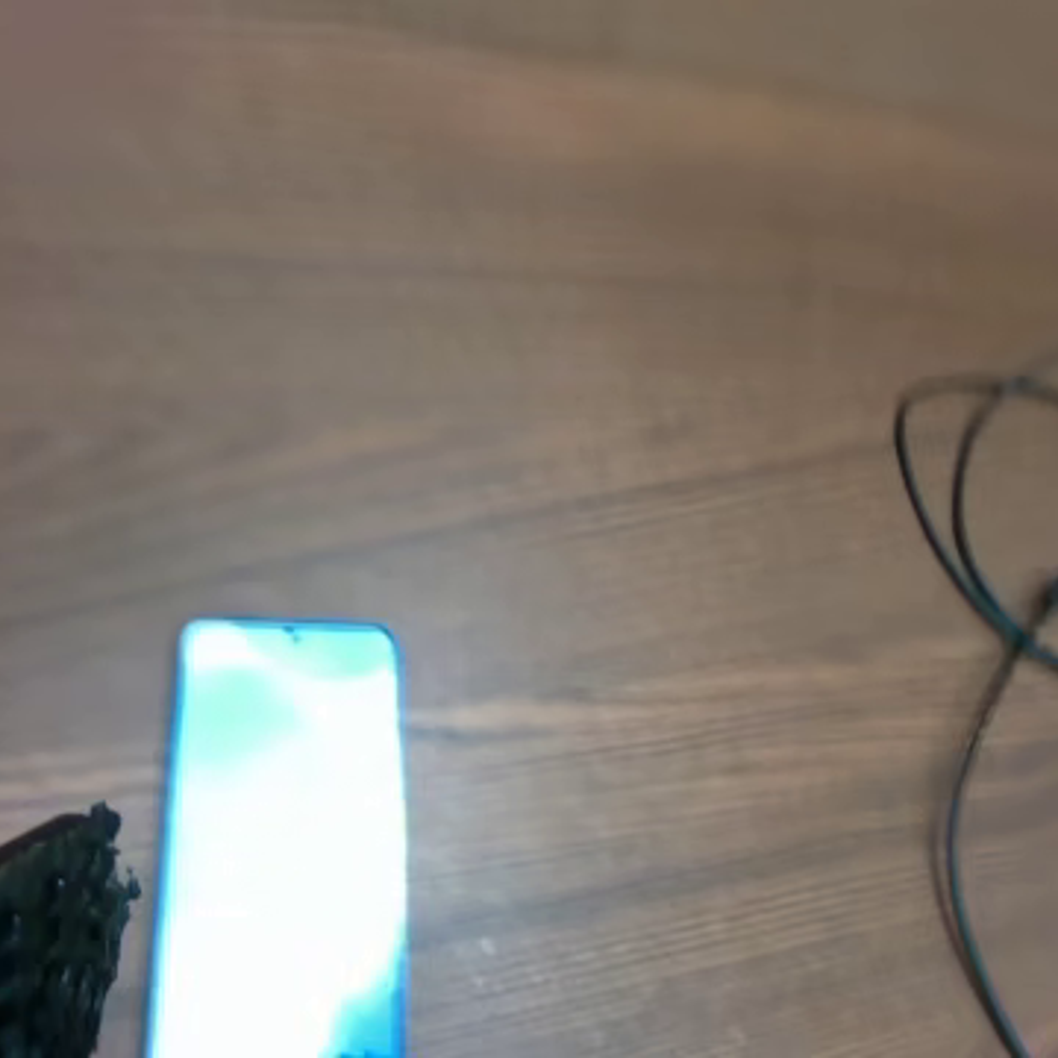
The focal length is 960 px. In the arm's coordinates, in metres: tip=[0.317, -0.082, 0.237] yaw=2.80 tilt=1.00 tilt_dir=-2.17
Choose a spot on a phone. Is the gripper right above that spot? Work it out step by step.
Phone: at (277, 944)
Going straight down, the gripper lands at: (290, 981)
Error right in the image ≈ -0.005 m
Error up in the image ≈ 0.010 m
Image right, in the arm's axes = (cos(yaw), sin(yaw)) = (cos(2.80), sin(2.80)) = (-0.942, 0.335)
Image up, in the arm's axes = (-sin(yaw), cos(yaw)) = (-0.335, -0.942)
Move = error right * image right + error up * image up = -0.005 * (-0.942, 0.335) + 0.010 * (-0.335, -0.942) = (0.001, -0.011) m
Target = tip + move = (0.317, -0.082) + (0.001, -0.011) = (0.318, -0.093) m
Length of the move = sqrt(0.001^2 + (-0.011)^2) = 0.011 m
Lined up (within 0.02 m)? 0.011 < 0.02, so yes
